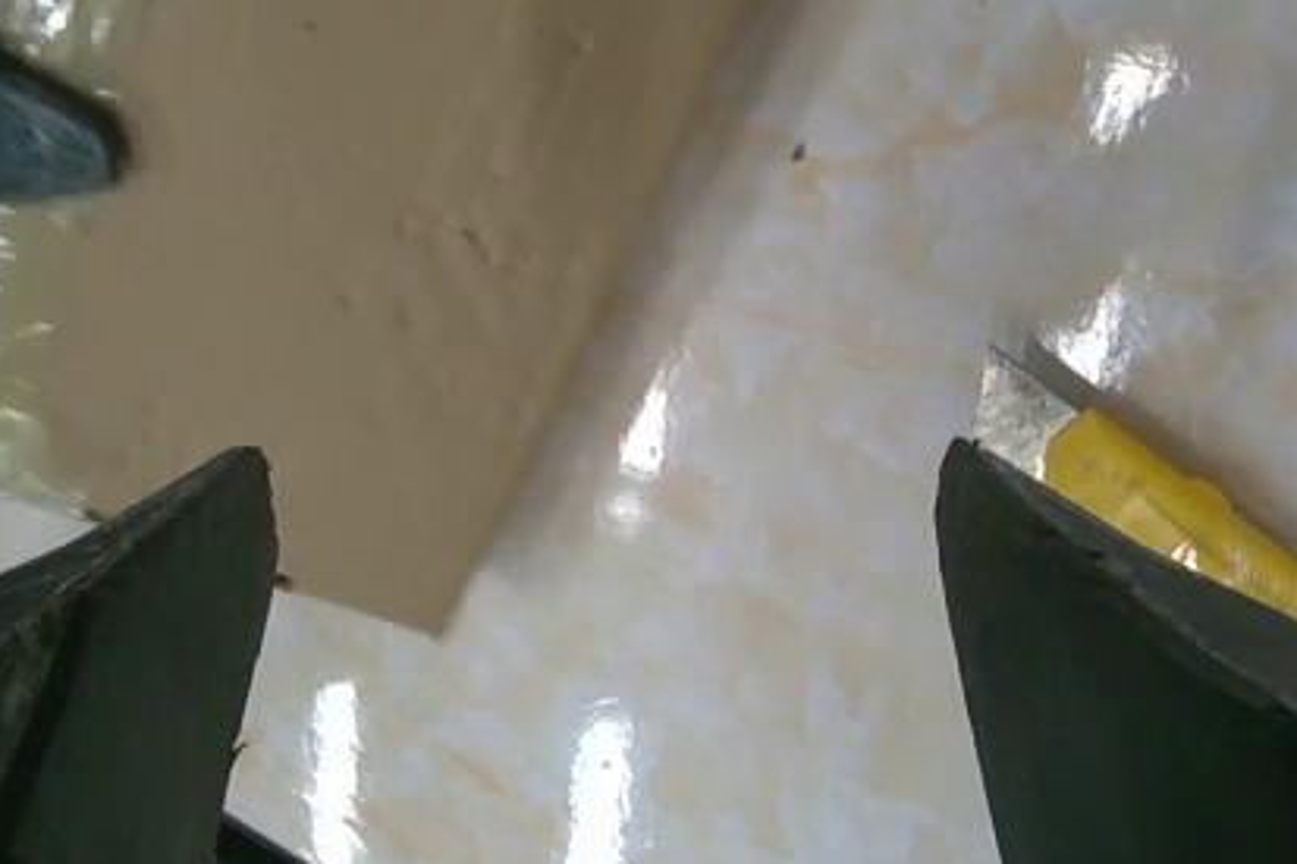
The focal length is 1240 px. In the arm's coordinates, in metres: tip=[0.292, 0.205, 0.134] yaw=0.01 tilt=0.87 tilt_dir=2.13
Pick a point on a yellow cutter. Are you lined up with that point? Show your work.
Yellow cutter: at (1059, 444)
Going straight down, the gripper lands at: (932, 327)
Gap right in the image ≈ 0.029 m
Gap up in the image ≈ -0.018 m
Image right, in the arm's axes = (cos(yaw), sin(yaw)) = (cos(0.01), sin(0.01)) = (1.000, 0.010)
Image up, in the arm's axes = (-sin(yaw), cos(yaw)) = (-0.010, 1.000)
Move = gap right × image right + gap up × image up = 0.029 × (1.000, 0.010) + (-0.018) × (-0.010, 1.000) = (0.029, -0.018) m
Goal = tip + move = (0.292, 0.205) + (0.029, -0.018) = (0.321, 0.187) m
Distance to move = √(0.029² + (-0.018)²) = 0.034 m
Lined up (within 0.02 m)? 0.034 ≥ 0.02, so no
